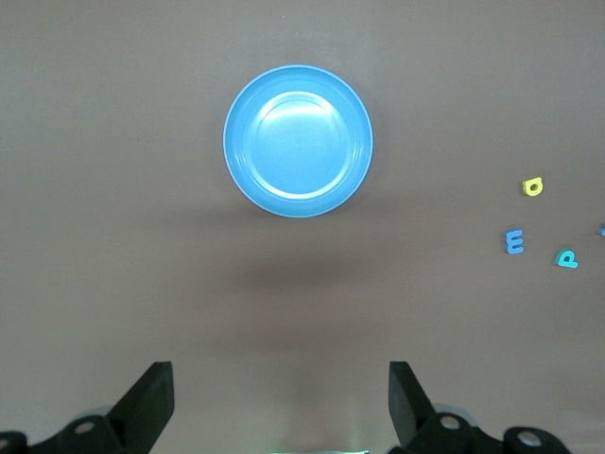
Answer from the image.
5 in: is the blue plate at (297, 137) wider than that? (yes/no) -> yes
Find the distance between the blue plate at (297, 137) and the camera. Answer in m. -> Looks like 0.499 m.
